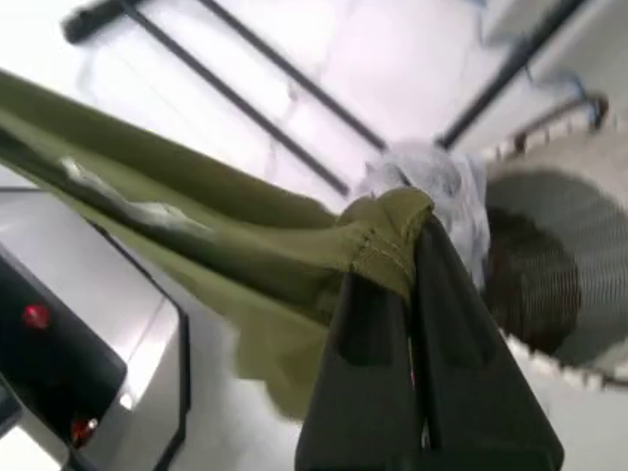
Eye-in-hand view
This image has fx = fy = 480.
Input: I'd like the distance from the camera to pixel x=300, y=170.
Output: 102.3 cm
Input: I'd like the distance from the camera to pixel x=545, y=70.
Output: 116.2 cm
Input: I'd like the distance from the camera to pixel x=521, y=83.
Output: 120.2 cm
Input: I'd like the distance from the camera to pixel x=388, y=138.
Output: 108.3 cm
Input: I'd like the distance from the camera to pixel x=253, y=135.
Output: 102.7 cm
Input: I'd like the distance from the camera to pixel x=9, y=318.
Output: 60.2 cm
Input: What is the distance between the camera and pixel x=509, y=92?
Output: 118.6 cm
